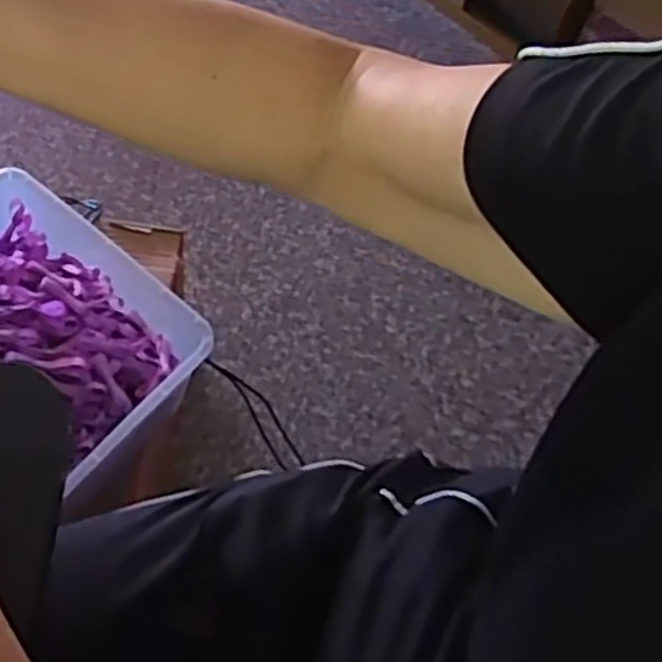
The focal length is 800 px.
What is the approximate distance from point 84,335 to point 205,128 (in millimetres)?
425

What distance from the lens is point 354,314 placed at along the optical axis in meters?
1.252

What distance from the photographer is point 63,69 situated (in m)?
0.325

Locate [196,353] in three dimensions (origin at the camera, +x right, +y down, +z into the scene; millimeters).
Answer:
(-122, 17, 721)

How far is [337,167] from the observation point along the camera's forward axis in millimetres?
371

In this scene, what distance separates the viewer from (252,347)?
119.2cm

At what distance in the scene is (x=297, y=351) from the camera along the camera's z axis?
1.203m

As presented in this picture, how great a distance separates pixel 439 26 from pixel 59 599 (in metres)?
1.440

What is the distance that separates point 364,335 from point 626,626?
96.9cm

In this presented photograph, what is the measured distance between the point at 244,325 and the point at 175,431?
0.193 m

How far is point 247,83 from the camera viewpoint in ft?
1.138

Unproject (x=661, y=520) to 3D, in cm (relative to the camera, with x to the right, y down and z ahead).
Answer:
(8.9, 4.9, 26.8)

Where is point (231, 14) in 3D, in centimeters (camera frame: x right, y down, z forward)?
(-4.4, -14.5, 34.9)

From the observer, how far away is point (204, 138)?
36.5 cm

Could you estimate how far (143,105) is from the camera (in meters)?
0.344

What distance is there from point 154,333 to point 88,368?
83 mm

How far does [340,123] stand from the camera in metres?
0.356
